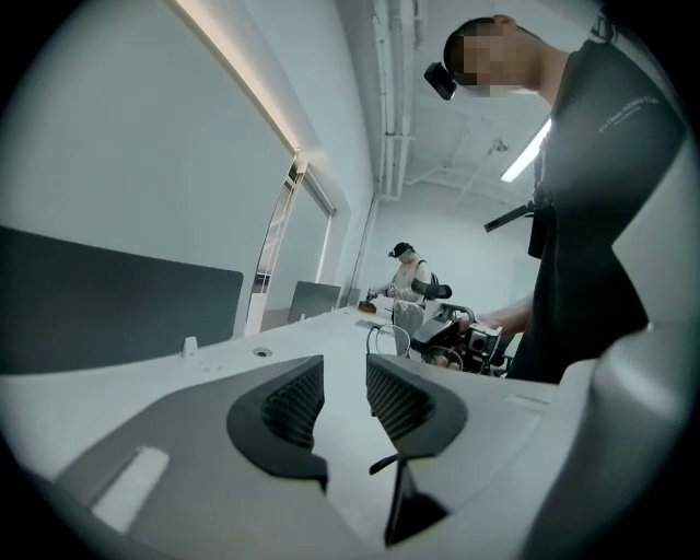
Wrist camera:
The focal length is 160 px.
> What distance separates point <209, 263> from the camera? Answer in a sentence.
It's 52 centimetres away.
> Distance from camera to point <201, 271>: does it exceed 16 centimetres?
yes
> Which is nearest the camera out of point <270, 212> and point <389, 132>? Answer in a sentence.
Point <270, 212> is the nearer one.
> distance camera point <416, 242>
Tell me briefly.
Approximately 236 centimetres.
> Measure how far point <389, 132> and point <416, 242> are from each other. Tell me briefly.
Around 152 centimetres.
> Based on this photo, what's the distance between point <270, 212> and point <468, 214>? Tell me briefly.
Close to 272 centimetres.
